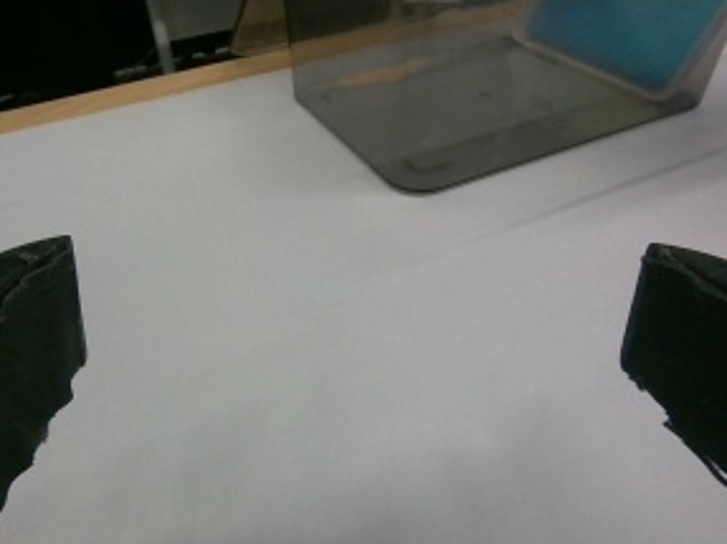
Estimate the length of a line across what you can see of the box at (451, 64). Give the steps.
True size: about 25.5 cm
Edges: (292, 64), (715, 64)
Apparent size = 715 - 292 = 423 px
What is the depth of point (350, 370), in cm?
20.7
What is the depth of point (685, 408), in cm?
7.8
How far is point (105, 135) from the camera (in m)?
0.375
